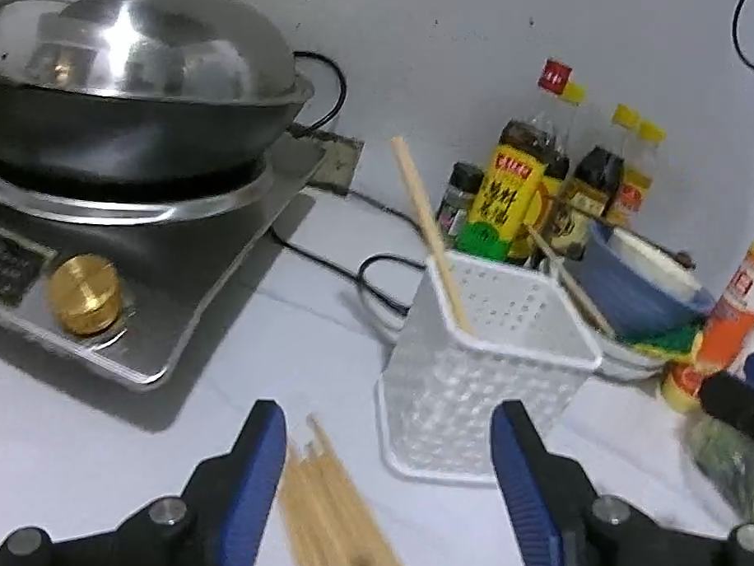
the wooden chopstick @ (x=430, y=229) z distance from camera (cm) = 32
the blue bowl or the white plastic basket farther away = blue bowl
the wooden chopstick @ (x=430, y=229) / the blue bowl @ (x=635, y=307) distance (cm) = 26
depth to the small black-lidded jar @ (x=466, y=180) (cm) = 57
